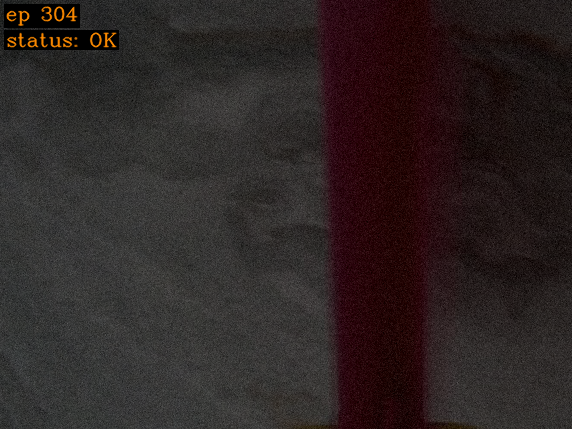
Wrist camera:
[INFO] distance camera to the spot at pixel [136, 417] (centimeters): 26.0
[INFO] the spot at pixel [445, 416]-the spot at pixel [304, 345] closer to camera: spot at pixel [445, 416]
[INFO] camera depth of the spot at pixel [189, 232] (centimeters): 23.2
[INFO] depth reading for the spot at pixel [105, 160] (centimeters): 25.8
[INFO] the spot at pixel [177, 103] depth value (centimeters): 23.0
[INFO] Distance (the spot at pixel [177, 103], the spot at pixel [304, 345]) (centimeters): 9.1
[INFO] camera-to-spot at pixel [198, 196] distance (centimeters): 22.8
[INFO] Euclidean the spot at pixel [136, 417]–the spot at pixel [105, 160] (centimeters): 9.6
